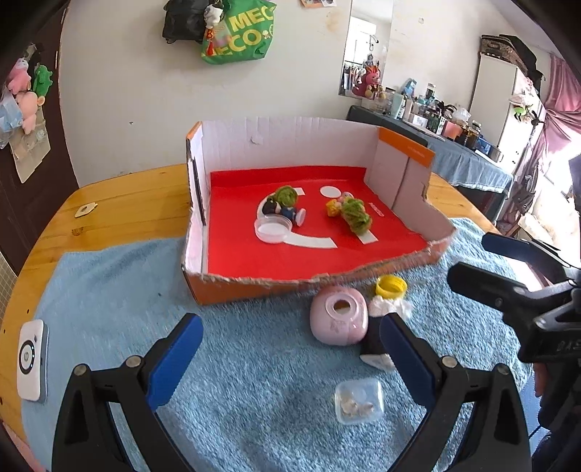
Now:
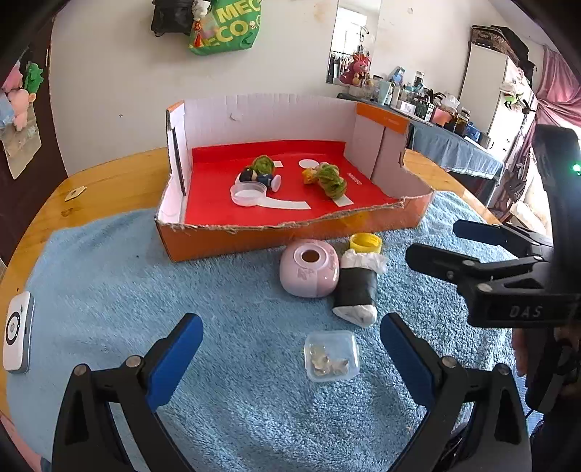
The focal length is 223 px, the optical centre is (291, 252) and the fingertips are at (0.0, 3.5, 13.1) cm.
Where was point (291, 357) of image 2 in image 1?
[322, 402]
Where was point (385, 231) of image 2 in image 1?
[408, 269]
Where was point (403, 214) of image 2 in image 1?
[428, 256]
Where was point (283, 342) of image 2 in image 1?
[314, 389]
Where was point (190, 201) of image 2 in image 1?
[211, 233]
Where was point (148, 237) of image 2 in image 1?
[169, 274]
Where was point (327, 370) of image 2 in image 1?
[354, 413]
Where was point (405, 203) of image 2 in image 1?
[431, 247]
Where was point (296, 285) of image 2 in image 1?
[328, 336]
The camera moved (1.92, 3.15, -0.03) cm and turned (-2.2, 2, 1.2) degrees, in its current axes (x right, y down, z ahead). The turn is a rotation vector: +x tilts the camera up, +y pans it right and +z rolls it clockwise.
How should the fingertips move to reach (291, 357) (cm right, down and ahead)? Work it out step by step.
In image 1: (322, 402)
Lens distortion: too large to triangulate
Depth ~ 13.5 cm
Right of the camera ~ 0.0 cm
Down from the camera ~ 6.9 cm
Offset = (right, down, depth) - fingertips = (0.0, 6.9, 13.5) - (0.0, 3.5, 13.1) = (0.0, 3.4, 0.4) cm
If I closed now, would that point be between the fingertips? no
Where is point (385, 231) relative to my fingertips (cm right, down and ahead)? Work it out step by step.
In image 1: (408, 269)
Lens distortion: too large to triangulate
Depth ~ 23.3 cm
Right of the camera ~ 10.6 cm
Down from the camera ~ -2.4 cm
Offset = (right, down, depth) - fingertips = (10.6, -2.4, 23.3) - (0.0, 3.5, 13.1) = (10.6, -5.9, 10.2) cm
If I closed now, would that point be between the fingertips? no
